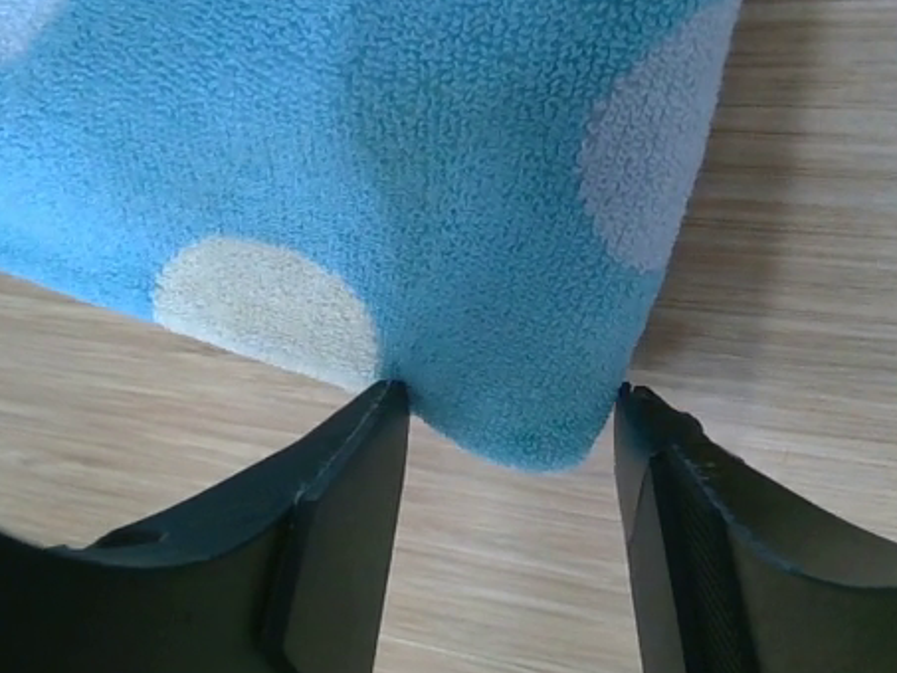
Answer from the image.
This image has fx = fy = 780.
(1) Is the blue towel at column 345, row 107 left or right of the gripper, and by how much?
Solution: Left: 0.024 m.
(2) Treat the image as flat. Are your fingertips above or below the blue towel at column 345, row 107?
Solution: Below.
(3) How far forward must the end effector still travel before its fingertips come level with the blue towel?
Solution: 0.018 m.
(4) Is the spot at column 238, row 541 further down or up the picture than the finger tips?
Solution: Down.
